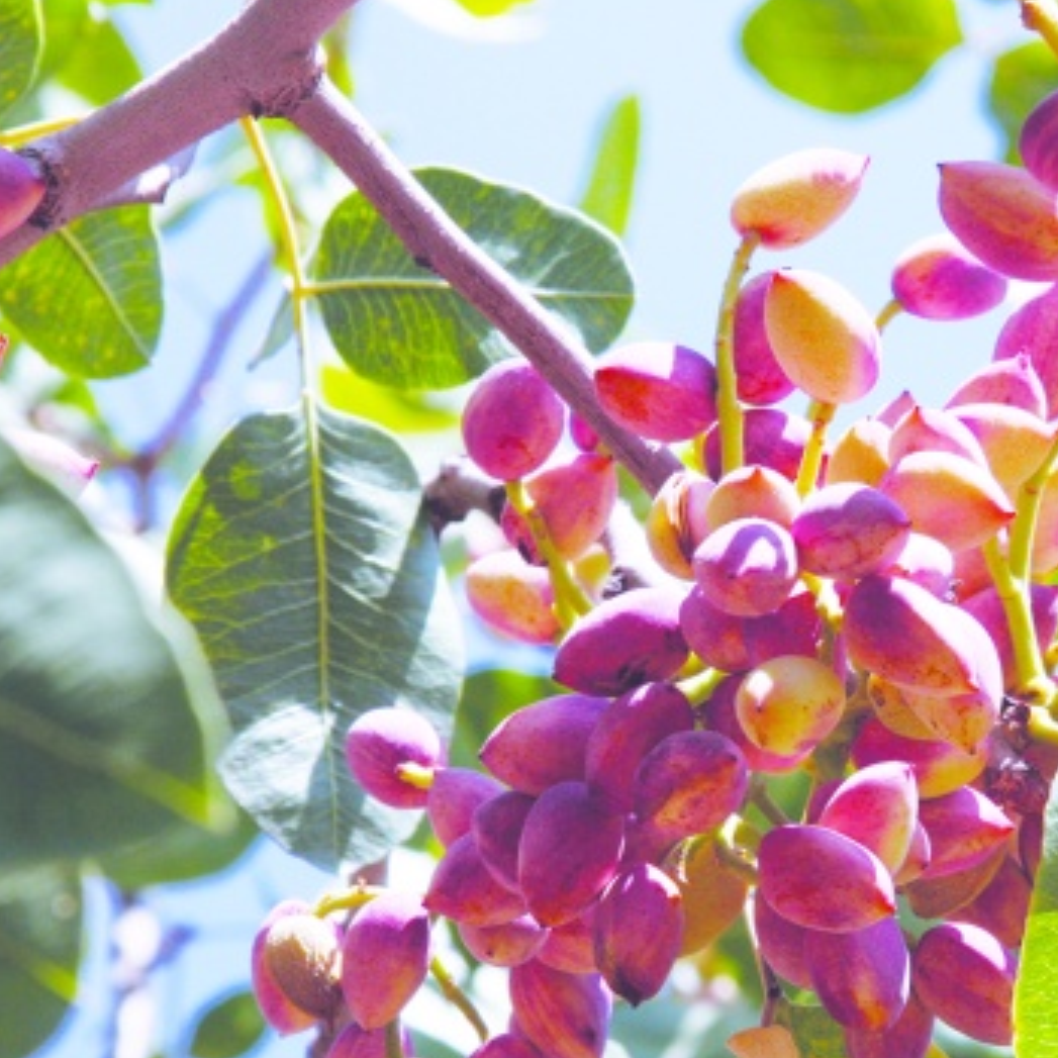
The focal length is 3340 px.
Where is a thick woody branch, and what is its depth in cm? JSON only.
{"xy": [468, 271], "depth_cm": 51.3}
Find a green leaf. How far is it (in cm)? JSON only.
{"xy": [313, 619], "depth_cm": 54.5}
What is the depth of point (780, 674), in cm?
44.8
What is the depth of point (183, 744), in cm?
32.9
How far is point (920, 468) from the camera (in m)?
0.454
